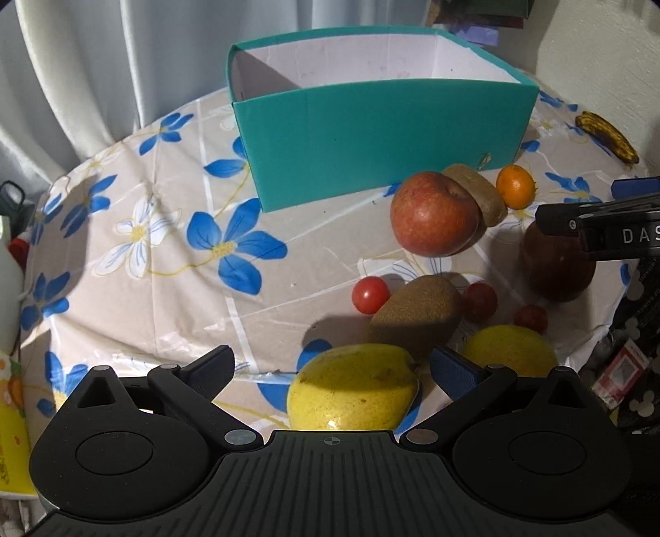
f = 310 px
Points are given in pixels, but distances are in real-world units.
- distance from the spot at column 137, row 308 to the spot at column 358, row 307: 18.0 cm.
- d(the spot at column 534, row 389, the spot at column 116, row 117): 56.5 cm.
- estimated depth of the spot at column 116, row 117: 35.6 cm.
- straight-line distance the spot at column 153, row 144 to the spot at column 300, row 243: 29.9 cm.
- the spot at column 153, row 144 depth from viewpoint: 36.0 cm.
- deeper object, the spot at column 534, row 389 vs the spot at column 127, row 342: The spot at column 127, row 342.
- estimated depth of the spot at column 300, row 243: 24.9 cm.
